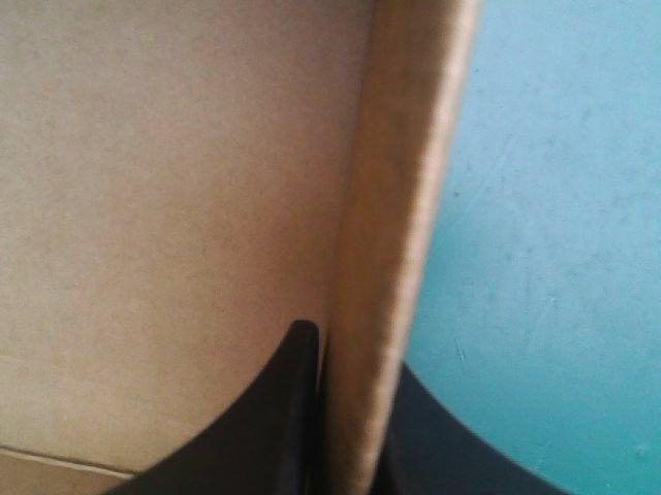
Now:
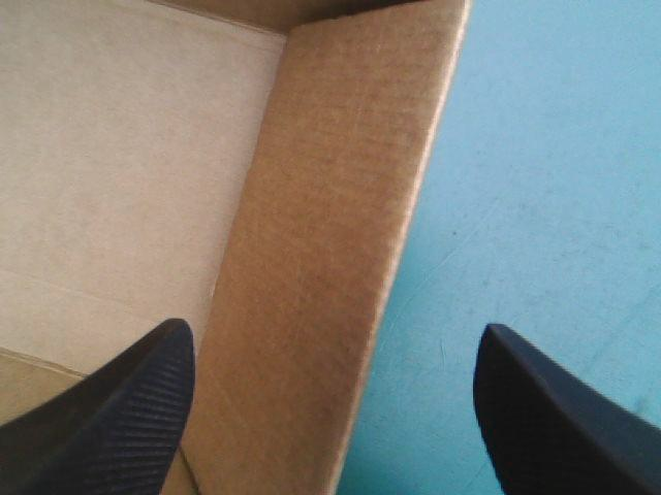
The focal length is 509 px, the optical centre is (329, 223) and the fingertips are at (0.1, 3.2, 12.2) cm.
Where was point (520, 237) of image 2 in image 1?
[549, 187]
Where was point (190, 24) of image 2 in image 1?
out of view
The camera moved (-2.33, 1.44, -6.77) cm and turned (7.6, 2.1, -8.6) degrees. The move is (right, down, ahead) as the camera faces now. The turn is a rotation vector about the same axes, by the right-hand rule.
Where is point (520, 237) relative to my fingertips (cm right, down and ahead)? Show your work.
Same point in image 1: (549, 187)
Lens distortion: small
Without the rotation = (549, 187) rotated by (-7.6, -2.1, 8.6) degrees = (526, 286)
Disparity in y = 286 − 237 = 49 px
Pixels from centre = 286 − 223 = 63 px
Depth = (focal length × move down − pixels from centre × move ahead) / disparity = (509 × 1.44 − 63 × (-6.77)) / 49 = (732.96 − (-426.51)) / 49 = 1159.47 / 49 = 23.7 cm
Right of the camera = (x − centre x) × depth / focal length = (520 − 329) × 23.7 / 509 = 8.9 cm
Down from the camera = (y − centre y) × depth / focal length = (237 − 223) × 23.7 / 509 = 0.7 cm
From the fingertips = (right, down, depth) − fingertips = (8.9, 0.7, 23.7) − (0.1, 3.2, 12.2) = (8.8, -2.5, 11.5) cm
Between the fingers? no
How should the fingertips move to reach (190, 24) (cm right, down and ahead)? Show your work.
Same point in image 1: out of view, so can't triangulate
Depth by eye ≈ 24.1 cm
Right of the camera = (x − centre x) × depth / focal length = (190 − 329) × 24.1 / 509 = -6.6 cm
Down from the camera = (y − centre y) × depth / focal length = (24 − 223) × 24.1 / 509 = -9.4 cm
From the fingertips = (right, down, depth) − fingertips = (-6.6, -9.4, 24.1) − (0.1, 3.2, 12.2) = (-6.7, -12.6, 11.9) cm
Between the fingers? no
